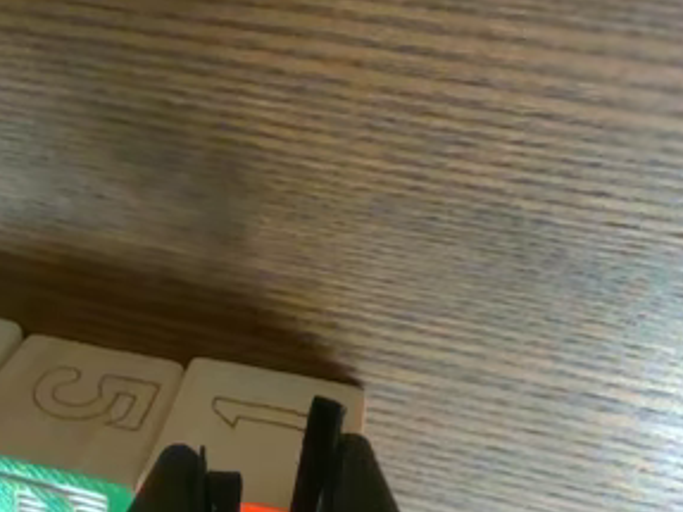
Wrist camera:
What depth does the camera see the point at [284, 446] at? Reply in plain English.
Close to 118 mm.
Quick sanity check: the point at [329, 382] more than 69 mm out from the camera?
Yes
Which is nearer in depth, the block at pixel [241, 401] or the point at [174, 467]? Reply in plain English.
The closer one is the point at [174, 467].
